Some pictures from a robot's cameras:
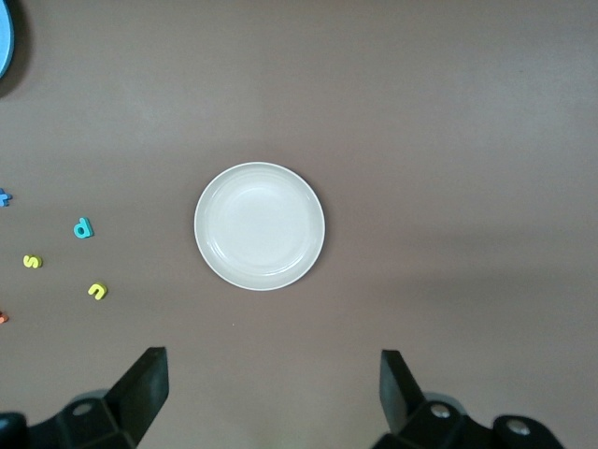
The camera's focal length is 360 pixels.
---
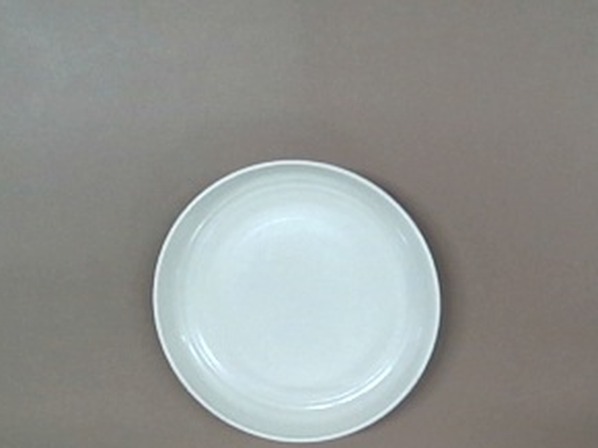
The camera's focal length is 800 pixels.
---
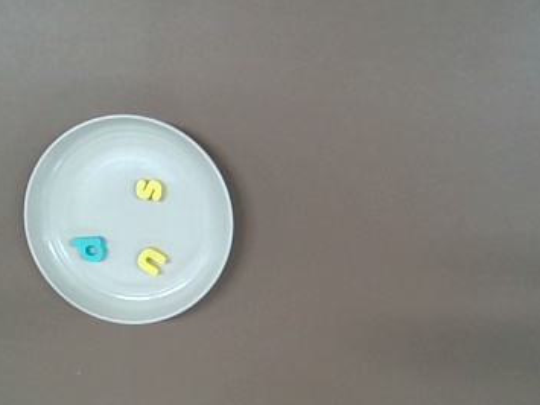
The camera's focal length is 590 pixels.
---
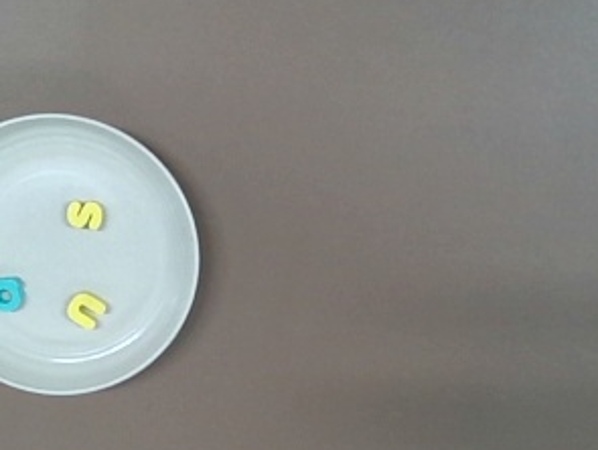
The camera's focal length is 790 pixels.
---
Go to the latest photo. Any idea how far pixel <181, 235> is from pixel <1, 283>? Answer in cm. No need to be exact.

roughly 13cm

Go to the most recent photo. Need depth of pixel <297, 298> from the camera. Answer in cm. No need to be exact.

Close to 57cm.

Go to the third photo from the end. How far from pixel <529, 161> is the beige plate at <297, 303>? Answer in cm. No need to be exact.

19cm

